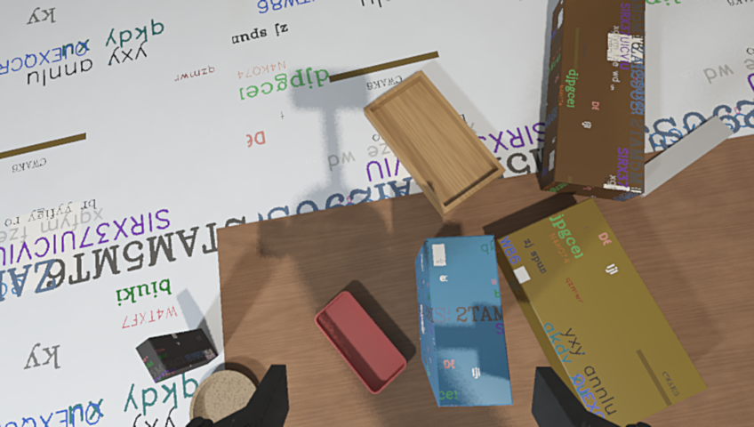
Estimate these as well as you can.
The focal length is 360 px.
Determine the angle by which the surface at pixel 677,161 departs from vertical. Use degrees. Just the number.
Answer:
90
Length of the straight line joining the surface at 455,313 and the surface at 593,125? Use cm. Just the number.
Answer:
23.3
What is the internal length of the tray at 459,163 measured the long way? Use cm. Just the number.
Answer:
12.0
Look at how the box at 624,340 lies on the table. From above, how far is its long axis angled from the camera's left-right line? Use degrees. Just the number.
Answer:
66
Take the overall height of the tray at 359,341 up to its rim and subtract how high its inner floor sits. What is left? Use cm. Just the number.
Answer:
0.8
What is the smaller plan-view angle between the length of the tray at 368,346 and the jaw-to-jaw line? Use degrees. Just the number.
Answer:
48
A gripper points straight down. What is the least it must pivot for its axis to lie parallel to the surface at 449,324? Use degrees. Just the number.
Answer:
90
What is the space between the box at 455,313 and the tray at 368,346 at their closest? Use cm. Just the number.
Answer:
1.3
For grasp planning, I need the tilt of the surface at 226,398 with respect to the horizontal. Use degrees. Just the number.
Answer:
0
